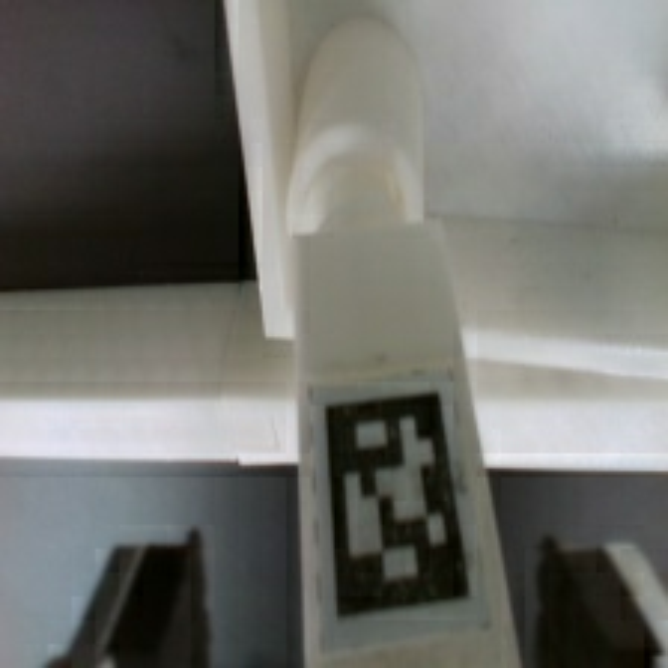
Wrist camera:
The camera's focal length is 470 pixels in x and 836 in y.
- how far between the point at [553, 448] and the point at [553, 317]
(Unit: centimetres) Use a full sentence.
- The distance separating the point at [553, 448] and the point at [553, 317] is roughly 2.7 cm.
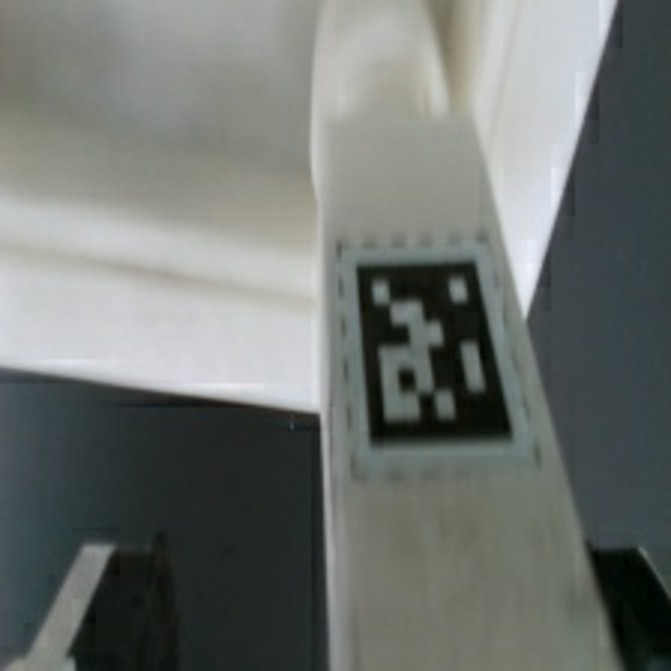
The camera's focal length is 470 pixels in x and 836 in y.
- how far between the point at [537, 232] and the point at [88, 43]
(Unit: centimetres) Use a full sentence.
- The distance separating the point at [537, 232] and the point at [88, 43] is roughly 12.7 cm.
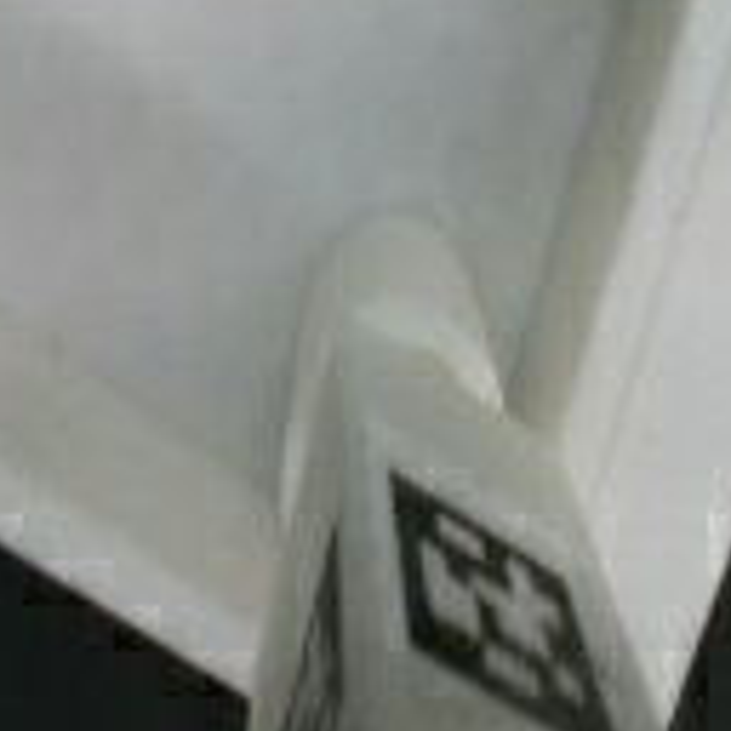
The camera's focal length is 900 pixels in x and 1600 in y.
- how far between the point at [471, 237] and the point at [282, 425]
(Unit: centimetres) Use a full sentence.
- The distance separating the point at [471, 237] and the point at [282, 425] is roughly 3.7 cm.
